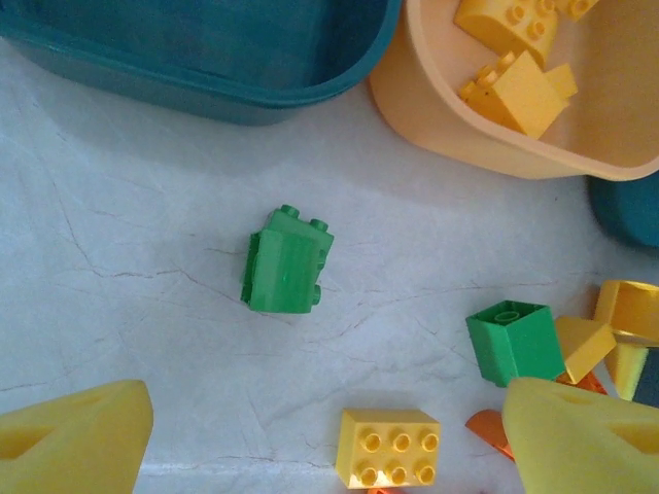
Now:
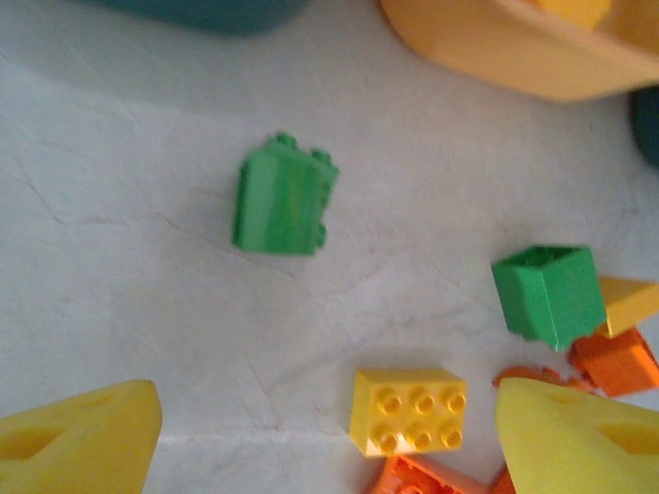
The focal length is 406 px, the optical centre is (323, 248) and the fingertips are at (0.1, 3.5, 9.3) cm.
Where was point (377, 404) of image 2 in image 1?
[360, 441]
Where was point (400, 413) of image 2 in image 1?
[380, 450]
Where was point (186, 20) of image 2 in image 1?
[213, 116]
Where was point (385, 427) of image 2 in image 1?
[366, 462]
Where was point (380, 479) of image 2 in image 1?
out of view
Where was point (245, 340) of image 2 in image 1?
[247, 379]
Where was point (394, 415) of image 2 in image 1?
[375, 451]
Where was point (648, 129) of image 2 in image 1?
[602, 204]
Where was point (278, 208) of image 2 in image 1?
[282, 274]
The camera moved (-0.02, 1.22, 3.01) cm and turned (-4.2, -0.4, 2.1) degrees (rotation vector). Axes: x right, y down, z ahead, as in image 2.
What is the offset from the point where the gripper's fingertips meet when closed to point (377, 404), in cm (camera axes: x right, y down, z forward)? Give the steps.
Match in image 1: (360, 441)
Lens distortion: small
Corrected for the turn = (360, 441) rotated by (4.2, 0.4, -2.1) degrees = (368, 404)
Parallax in x = 368 - 377 = -9 px, too small to triangulate
Depth ≈ 16.9 cm
Right of the camera = (x - centre x) · depth / focal length = (377 - 323) · 16.9 / 406 = 2.2 cm
Down from the camera = (y - centre y) · depth / focal length = (404 - 248) · 16.9 / 406 = 6.5 cm
Offset = (right, down, depth) - fingertips = (2.2, 6.5, 16.9) - (0.1, 3.5, 9.3) = (2.1, 3.0, 7.6) cm
Would closing now pinch that exact spot? no
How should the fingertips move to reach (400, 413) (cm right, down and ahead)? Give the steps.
Match in image 1: (380, 450)
Lens distortion: small, but there's too little parallax to triangulate reliably
Depth ≈ 17.0 cm
Right of the camera = (x - centre x) · depth / focal length = (400 - 323) · 17.0 / 406 = 3.2 cm
Down from the camera = (y - centre y) · depth / focal length = (413 - 248) · 17.0 / 406 = 6.9 cm
Offset = (right, down, depth) - fingertips = (3.2, 6.9, 17.0) - (0.1, 3.5, 9.3) = (3.1, 3.4, 7.7) cm
Would closing now pinch that exact spot? no
